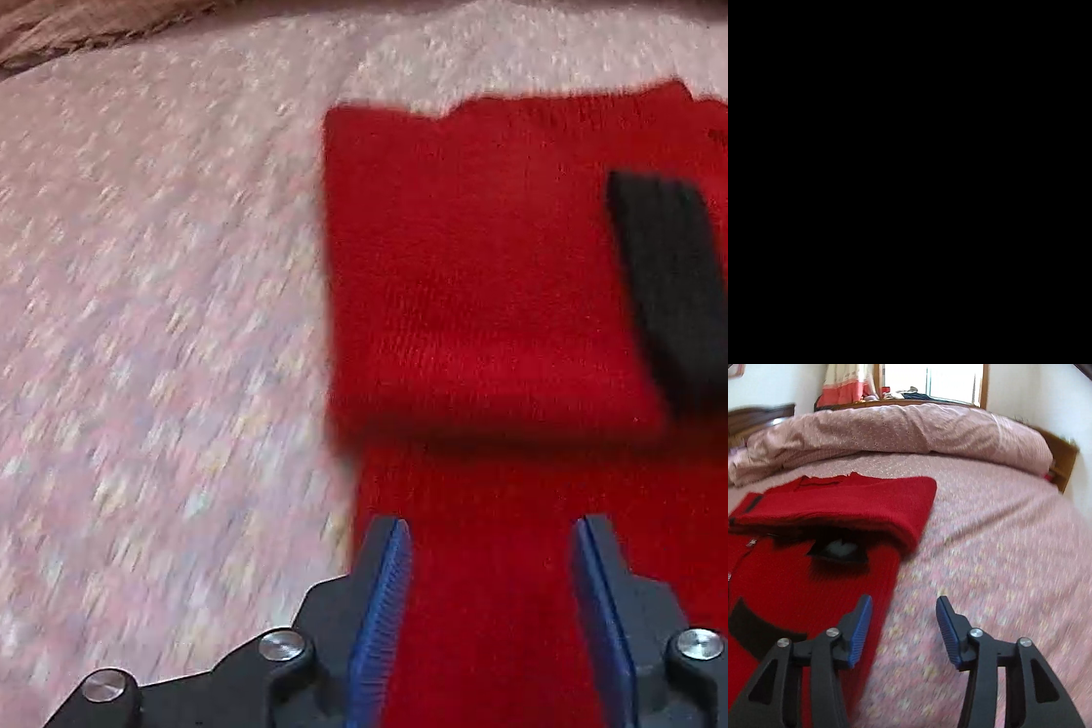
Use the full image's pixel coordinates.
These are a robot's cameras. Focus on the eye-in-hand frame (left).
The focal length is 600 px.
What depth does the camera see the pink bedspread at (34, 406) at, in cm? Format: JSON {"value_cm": 18.7}
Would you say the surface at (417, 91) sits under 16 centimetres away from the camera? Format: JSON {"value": false}
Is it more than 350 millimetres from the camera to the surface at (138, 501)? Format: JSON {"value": false}
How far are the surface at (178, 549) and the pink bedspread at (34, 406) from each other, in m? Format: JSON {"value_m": 0.080}
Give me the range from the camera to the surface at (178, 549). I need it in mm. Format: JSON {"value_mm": 156}
